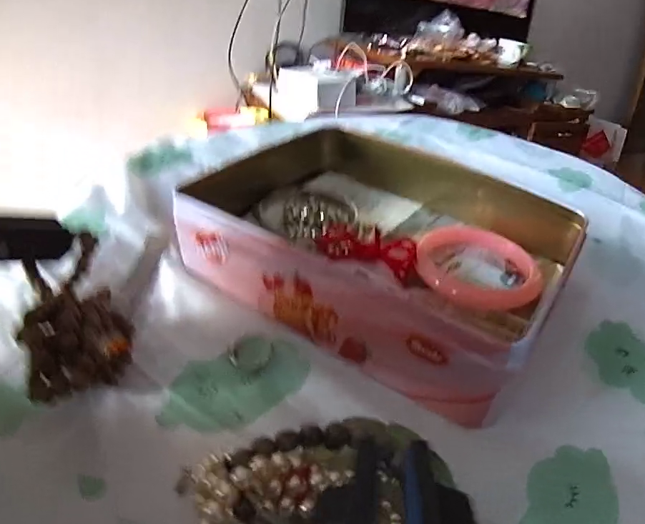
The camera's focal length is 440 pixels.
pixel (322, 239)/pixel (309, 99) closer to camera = Pixel (322, 239).
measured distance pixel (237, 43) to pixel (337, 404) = 1499 mm.
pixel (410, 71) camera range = 1232 mm.
